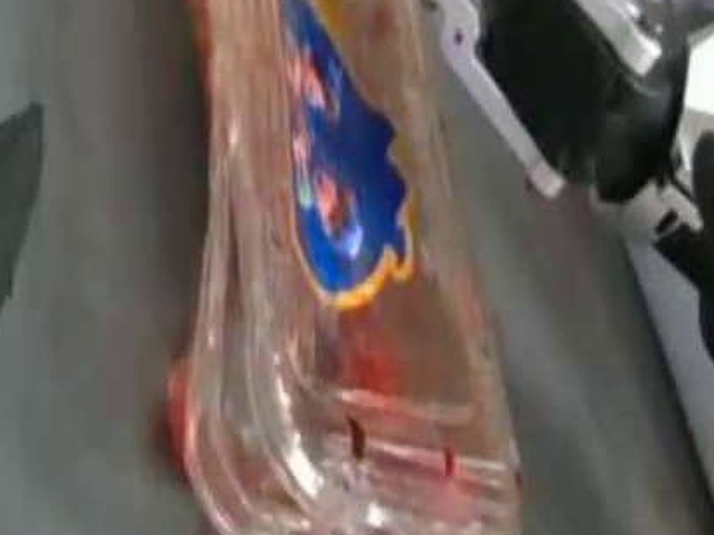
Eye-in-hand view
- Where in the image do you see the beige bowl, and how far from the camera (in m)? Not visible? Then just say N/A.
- N/A
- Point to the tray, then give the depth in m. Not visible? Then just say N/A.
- [337, 226], 0.188 m
